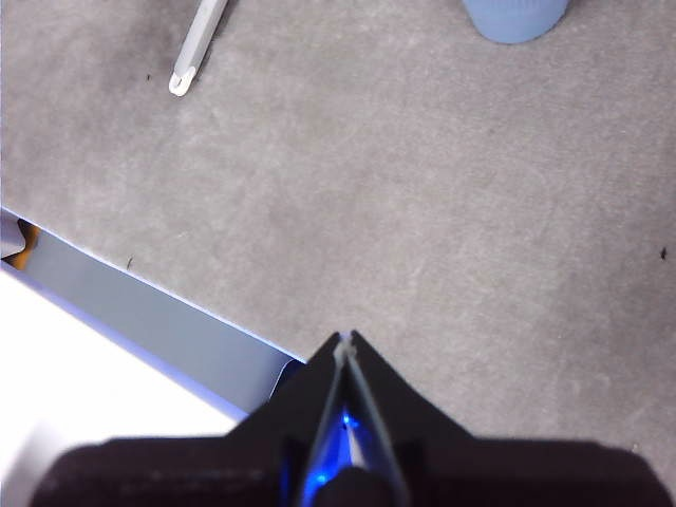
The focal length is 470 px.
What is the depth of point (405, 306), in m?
0.280
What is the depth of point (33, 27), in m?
0.485
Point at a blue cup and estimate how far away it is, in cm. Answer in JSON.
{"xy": [508, 21], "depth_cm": 25.8}
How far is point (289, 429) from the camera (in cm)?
7.4
